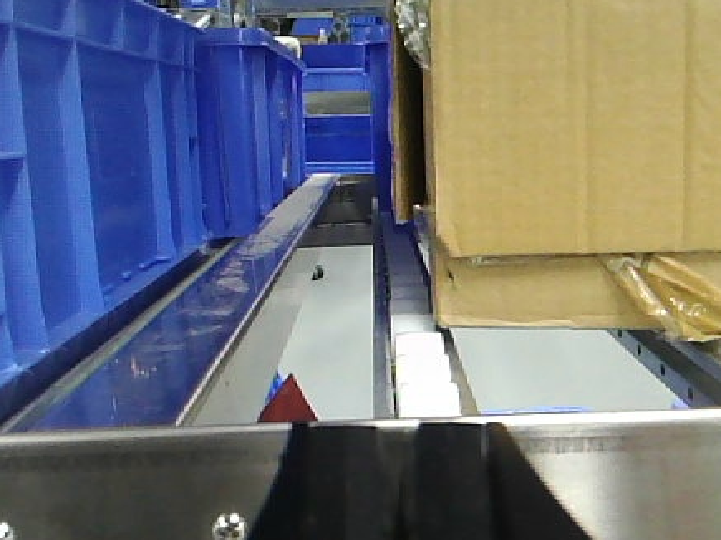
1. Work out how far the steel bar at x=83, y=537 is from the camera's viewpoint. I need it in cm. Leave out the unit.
20.4
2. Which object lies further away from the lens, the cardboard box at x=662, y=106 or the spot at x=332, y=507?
cardboard box at x=662, y=106
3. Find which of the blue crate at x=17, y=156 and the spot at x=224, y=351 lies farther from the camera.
spot at x=224, y=351
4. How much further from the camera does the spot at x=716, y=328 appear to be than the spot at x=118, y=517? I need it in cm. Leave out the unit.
14.8
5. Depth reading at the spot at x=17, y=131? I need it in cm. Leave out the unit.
31.1
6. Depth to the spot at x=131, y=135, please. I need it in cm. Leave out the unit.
46.2
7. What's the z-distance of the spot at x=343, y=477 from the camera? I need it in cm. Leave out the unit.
9.6
